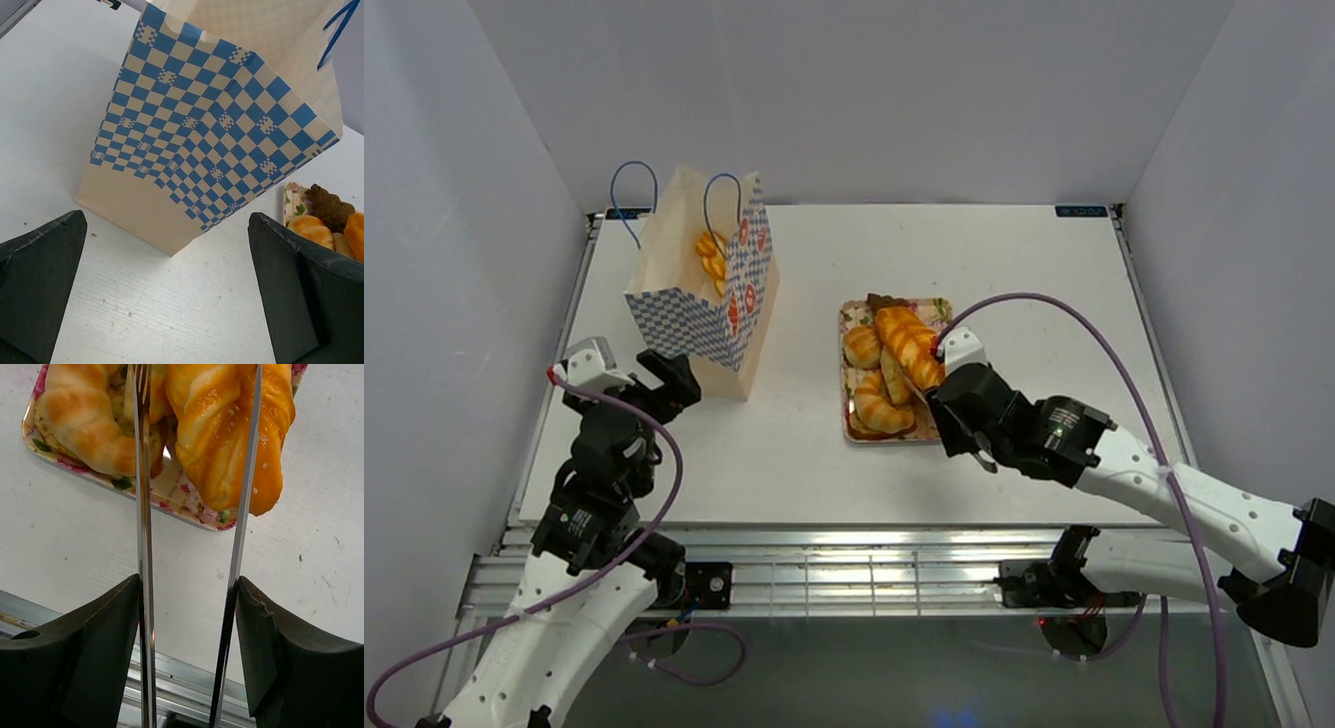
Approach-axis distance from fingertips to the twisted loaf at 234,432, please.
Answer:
Around 8.9 cm forward.
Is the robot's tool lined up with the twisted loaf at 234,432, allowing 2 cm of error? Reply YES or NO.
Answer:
NO
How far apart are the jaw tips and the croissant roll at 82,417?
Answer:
roughly 15.2 cm
